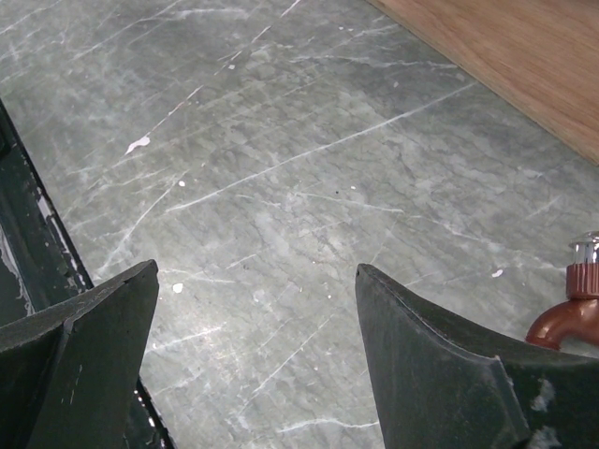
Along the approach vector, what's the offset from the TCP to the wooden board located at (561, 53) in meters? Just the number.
0.228
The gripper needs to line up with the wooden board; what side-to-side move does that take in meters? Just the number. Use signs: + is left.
-0.237
